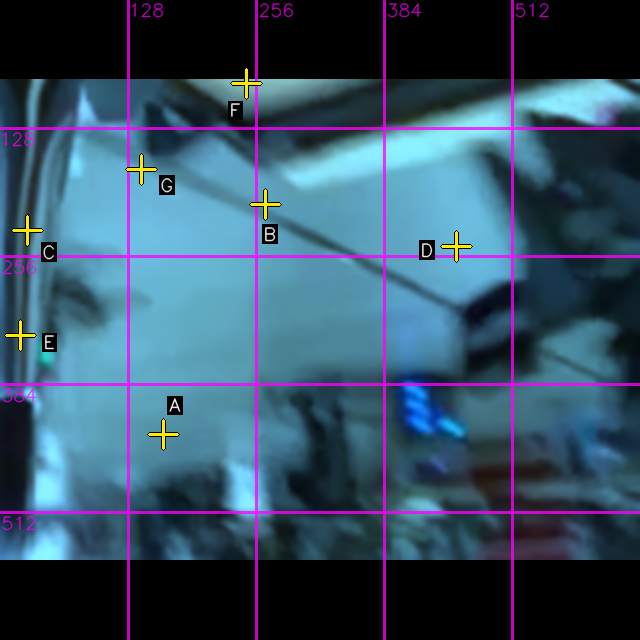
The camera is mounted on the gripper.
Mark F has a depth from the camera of 0.80 metres.
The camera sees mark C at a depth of 0.10 metres.
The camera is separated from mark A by 5.99 metres.
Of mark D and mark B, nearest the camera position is mark B.
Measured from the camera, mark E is 0.10 metres away.
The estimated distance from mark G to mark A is 3.04 metres.
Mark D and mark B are 1.06 metres apart.
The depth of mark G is 3.19 metres.
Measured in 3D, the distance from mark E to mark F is 0.73 metres.
